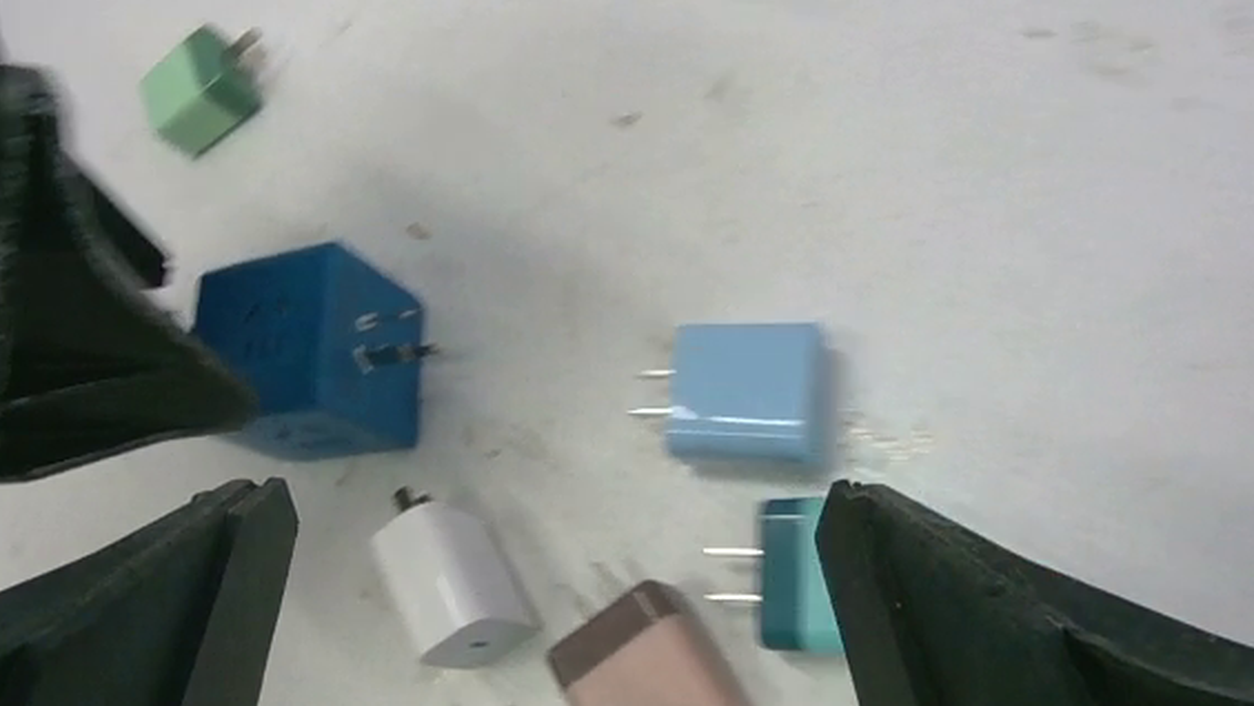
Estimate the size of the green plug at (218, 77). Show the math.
Physical span ≈ 6.3 cm
Endpoints: (154, 132), (257, 44)
Apparent span = √((257 − 154)² + (132 − 44)²) = 135 px
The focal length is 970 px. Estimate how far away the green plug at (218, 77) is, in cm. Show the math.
Depth = focal length × physical span ÷ apparent span = 970 × 6.3 ÷ 135 = 45.3 cm
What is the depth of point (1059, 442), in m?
0.266
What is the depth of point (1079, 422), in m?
0.265
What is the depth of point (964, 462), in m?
0.274
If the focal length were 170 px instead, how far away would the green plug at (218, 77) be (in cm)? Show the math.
Depth = focal length × physical span ÷ apparent span = 170 × 6.3 ÷ 135 = 7.9 cm
